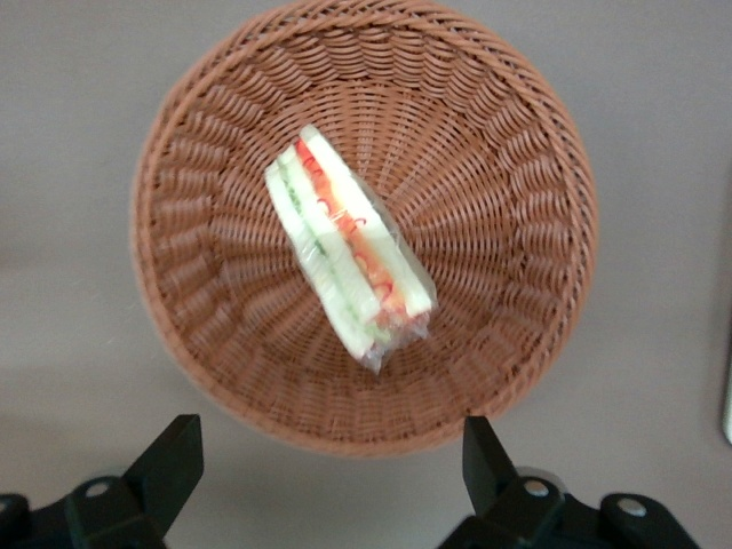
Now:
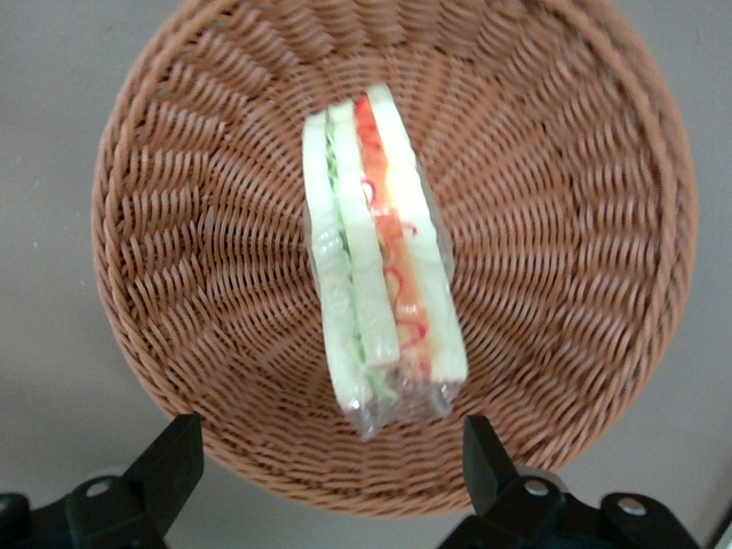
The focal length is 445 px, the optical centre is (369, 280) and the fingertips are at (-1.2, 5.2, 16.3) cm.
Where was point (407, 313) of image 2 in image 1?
[375, 278]
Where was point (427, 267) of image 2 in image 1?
[380, 241]
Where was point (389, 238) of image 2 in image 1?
[349, 233]
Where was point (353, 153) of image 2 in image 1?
[306, 183]
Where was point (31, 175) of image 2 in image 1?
[89, 292]
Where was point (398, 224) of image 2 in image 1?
[351, 221]
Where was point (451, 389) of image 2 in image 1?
[423, 318]
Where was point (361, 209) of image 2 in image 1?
[324, 221]
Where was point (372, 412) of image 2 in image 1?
[375, 352]
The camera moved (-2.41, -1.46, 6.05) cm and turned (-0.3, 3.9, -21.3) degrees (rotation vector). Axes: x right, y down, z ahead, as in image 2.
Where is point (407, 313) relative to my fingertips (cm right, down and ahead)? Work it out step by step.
Same point in image 1: (375, 278)
Lens distortion: small
Without the rotation = (375, 278) rotated by (0.3, -3.9, 21.3) degrees = (346, 272)
Parallax in x = 346 - 407 = -61 px
Pixels from centre = 346 - 369 = -23 px
Depth = (focal length · move right - pixels from centre · move ahead) / parallax = (445 · (-2.41) - (-23) · 6.05) / (-61) = (-1072.45 - (-139.15)) / (-61) = -933.3 / (-61) = 15.3 cm
Right of the camera = (x - centre x) · depth / focal length = (407 - 369) · 15.3 / 445 = 1.3 cm
Down from the camera = (y - centre y) · depth / focal length = (313 - 280) · 15.3 / 445 = 1.1 cm
From the fingertips = (right, down, depth) - fingertips = (1.3, 1.1, 15.3) - (-1.2, 5.2, 16.3) = (2.5, -4.1, -1.0) cm
Between the fingers? no
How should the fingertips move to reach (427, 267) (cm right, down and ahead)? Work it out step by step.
Same point in image 1: (380, 241)
Lens distortion: small
Without the rotation = (380, 241) rotated by (0.3, -3.9, 21.3) degrees = (364, 240)
Parallax in x = 364 - 427 = -63 px
Pixels from centre = 364 - 369 = -5 px
Depth = (focal length · move right - pixels from centre · move ahead) / parallax = (445 · (-2.41) - (-5) · 6.05) / (-63) = (-1072.45 - (-30.25)) / (-63) = -1042.2 / (-63) = 16.5 cm
Right of the camera = (x - centre x) · depth / focal length = (427 - 369) · 16.5 / 445 = 2.2 cm
Down from the camera = (y - centre y) · depth / focal length = (267 - 280) · 16.5 / 445 = -0.5 cm
From the fingertips = (right, down, depth) - fingertips = (2.2, -0.5, 16.5) - (-1.2, 5.2, 16.3) = (3.4, -5.7, 0.2) cm
Between the fingers? no
